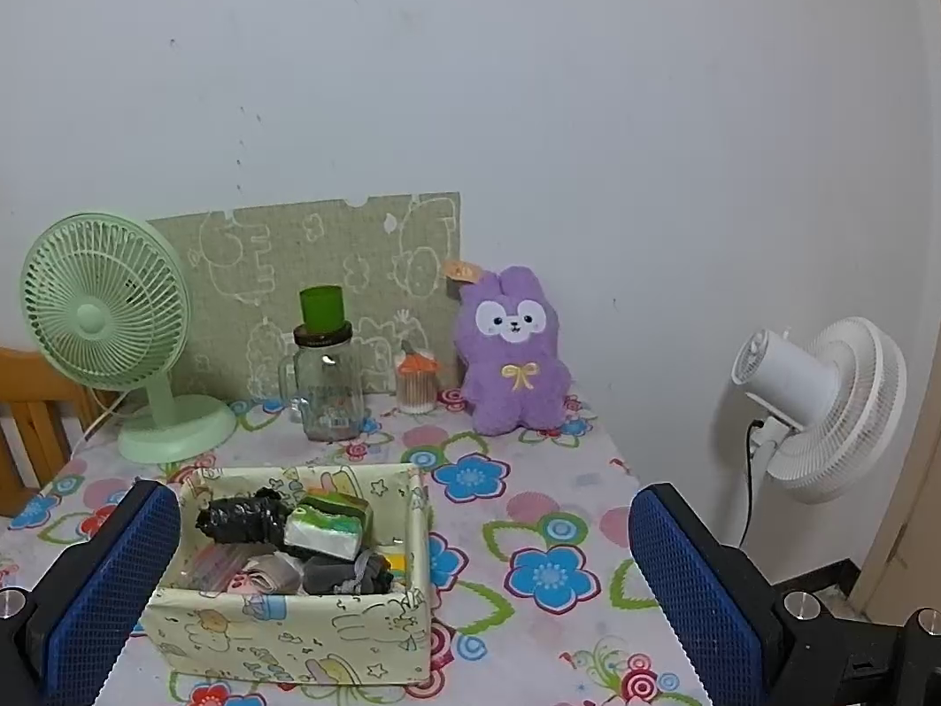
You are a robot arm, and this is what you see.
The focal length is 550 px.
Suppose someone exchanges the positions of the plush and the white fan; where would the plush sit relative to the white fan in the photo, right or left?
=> right
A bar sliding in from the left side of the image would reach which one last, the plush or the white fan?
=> the white fan
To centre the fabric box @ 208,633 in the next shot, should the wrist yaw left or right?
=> left
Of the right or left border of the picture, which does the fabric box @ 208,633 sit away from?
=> right
